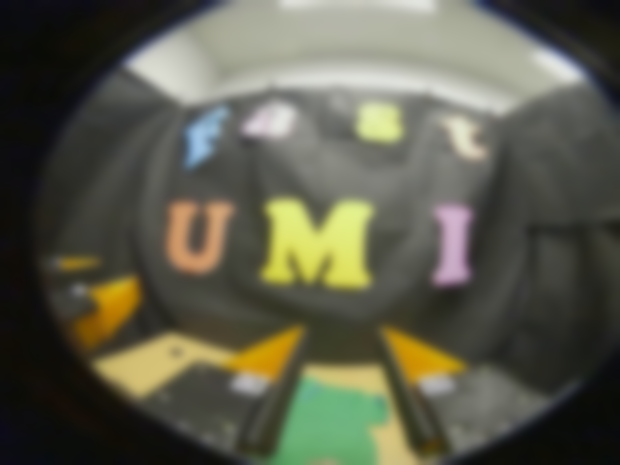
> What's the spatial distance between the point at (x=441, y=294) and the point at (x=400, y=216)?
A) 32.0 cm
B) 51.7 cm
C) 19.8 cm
A
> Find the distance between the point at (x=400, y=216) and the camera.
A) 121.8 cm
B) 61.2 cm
B
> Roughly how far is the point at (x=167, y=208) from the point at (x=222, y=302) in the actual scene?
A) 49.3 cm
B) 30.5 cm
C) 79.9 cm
A
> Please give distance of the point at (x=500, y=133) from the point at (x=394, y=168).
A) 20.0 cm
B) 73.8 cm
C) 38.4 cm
B
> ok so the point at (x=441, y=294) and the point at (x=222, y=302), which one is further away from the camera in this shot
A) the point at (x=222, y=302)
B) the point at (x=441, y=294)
A
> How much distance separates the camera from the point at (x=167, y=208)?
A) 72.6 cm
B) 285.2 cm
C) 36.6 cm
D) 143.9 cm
A
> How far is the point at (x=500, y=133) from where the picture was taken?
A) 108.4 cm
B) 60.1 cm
B
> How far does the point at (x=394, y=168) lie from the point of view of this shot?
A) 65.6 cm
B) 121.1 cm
A
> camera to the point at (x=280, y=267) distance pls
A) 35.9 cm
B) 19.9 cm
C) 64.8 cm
C
